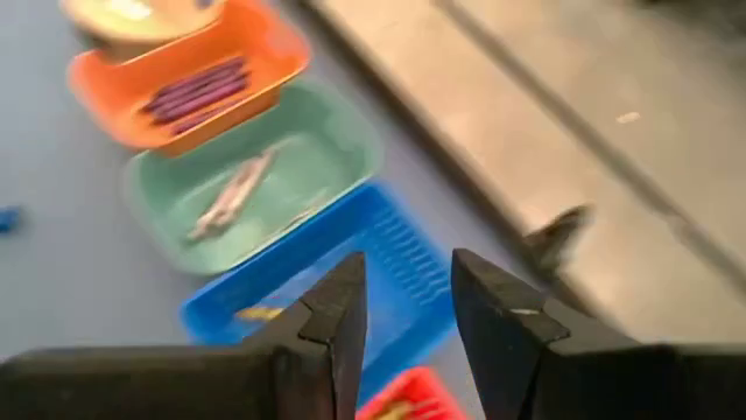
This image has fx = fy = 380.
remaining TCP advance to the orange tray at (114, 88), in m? about 0.223 metres
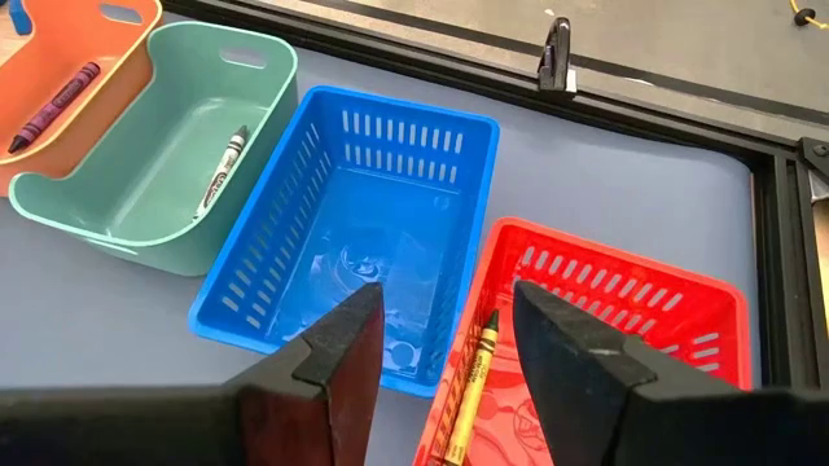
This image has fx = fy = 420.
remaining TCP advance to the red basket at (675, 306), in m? about 0.079 metres
